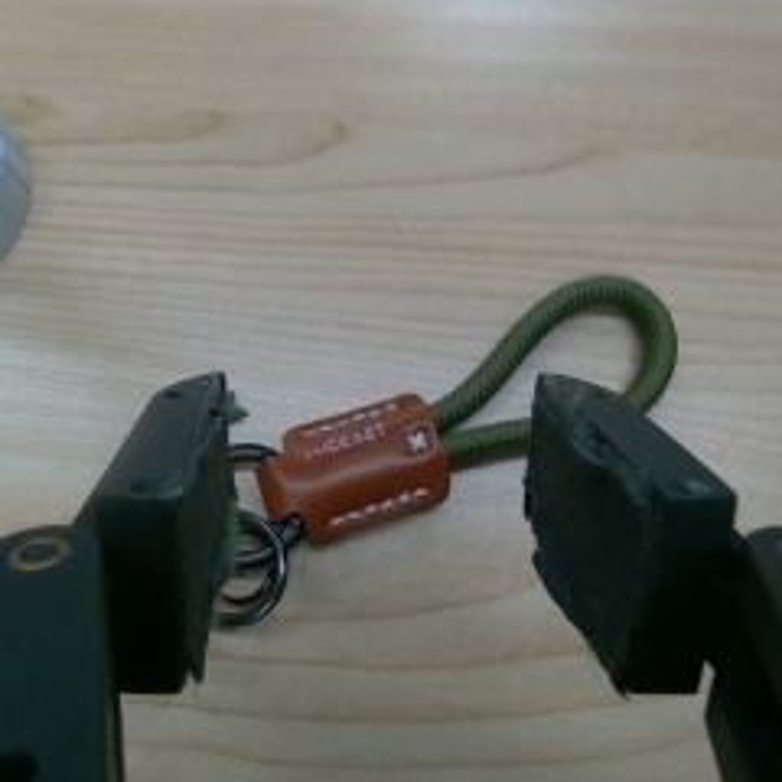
Q1. Tell me if the orange tag at column 356, row 474 would slide into a 2 in opening without touching the sides. (yes/no)
A1. Yes.

Q2. please estimate depth for the orange tag at column 356, row 474
Report lengths in inches. No need to be exact.
A2. The distance between the lens and the orange tag at column 356, row 474 is 6 in.

